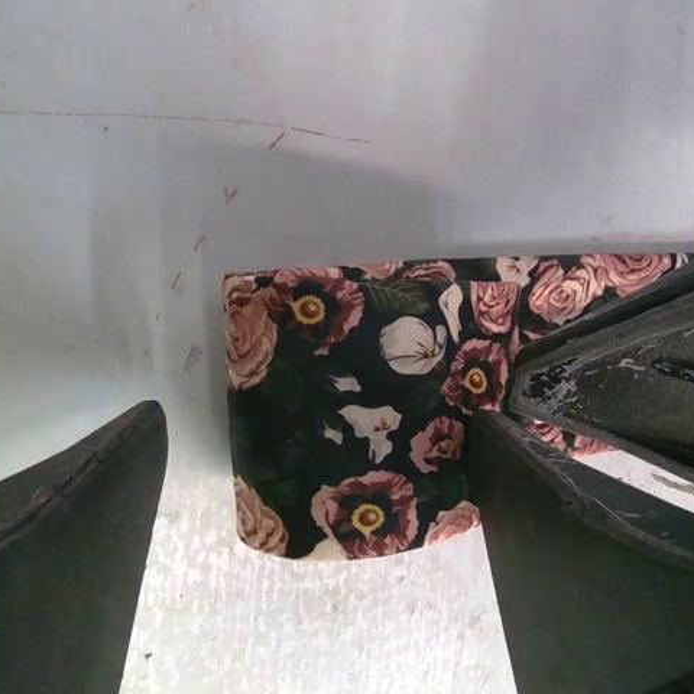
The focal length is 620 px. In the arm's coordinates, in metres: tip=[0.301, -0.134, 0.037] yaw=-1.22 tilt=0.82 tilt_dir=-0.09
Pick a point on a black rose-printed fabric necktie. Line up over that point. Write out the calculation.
Black rose-printed fabric necktie: at (375, 347)
Spot straight below the gripper: (312, 422)
Offset right in the picture ≈ 0.008 m
Offset up in the picture ≈ 0.020 m
Picture right, in the arm's axes = (cos(yaw), sin(yaw)) = (cos(-1.22), sin(-1.22)) = (0.344, -0.939)
Picture up, in the arm's axes = (-sin(yaw), cos(yaw)) = (0.939, 0.344)
Move = offset right × picture right + offset up × picture up = 0.008 × (0.344, -0.939) + 0.020 × (0.939, 0.344) = (0.022, -0.001) m
Goal = tip + move = (0.301, -0.134) + (0.022, -0.001) = (0.323, -0.135) m
Length of the move = √(0.022² + (-0.001)²) = 0.022 m
Already lined up (within 0.02 m)? 0.022 ≥ 0.02, so no
